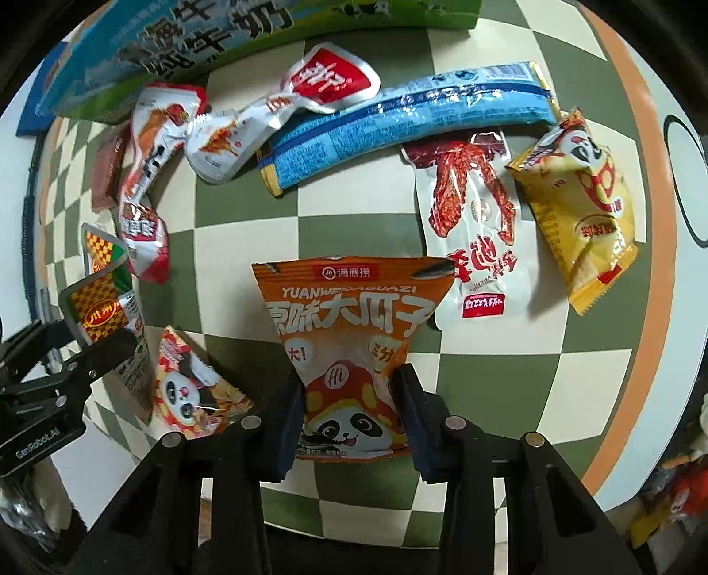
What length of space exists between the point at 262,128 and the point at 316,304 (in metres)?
0.104

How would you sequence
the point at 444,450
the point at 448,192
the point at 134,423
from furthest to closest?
the point at 134,423 → the point at 448,192 → the point at 444,450

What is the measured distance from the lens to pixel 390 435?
99mm

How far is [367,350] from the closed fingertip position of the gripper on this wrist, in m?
0.043

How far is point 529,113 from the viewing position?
0.303 feet

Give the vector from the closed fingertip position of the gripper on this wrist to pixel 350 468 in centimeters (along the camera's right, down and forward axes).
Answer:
(-0.3, 8.2, 3.6)

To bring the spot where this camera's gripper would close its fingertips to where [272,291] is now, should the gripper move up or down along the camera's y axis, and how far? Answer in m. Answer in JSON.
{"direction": "up", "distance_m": 0.039}

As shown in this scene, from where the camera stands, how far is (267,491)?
190 millimetres

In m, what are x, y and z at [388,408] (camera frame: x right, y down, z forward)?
(0.013, 0.041, 0.097)

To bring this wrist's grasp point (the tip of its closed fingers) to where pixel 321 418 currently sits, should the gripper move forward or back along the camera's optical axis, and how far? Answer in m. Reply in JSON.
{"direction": "back", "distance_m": 0.031}

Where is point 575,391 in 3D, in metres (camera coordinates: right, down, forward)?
(0.143, 0.059, 0.125)

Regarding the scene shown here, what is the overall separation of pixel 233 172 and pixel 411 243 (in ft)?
0.344

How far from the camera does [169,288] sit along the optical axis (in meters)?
0.159

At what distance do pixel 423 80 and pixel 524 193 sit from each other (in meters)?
0.077

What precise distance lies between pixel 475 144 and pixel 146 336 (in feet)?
0.859

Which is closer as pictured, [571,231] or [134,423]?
[571,231]

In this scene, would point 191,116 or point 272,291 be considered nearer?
point 272,291

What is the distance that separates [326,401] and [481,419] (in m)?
0.102

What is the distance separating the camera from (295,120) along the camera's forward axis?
11.8 centimetres

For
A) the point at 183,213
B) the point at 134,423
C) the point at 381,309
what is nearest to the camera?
the point at 381,309

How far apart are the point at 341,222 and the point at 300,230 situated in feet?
0.072

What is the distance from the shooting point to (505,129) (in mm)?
106

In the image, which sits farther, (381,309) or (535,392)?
(535,392)

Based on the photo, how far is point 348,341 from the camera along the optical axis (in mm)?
89

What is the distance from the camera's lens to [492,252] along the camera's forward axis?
11.9cm

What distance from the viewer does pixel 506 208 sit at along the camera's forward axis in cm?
11.4

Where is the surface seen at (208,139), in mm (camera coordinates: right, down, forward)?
(-85, -94, 122)
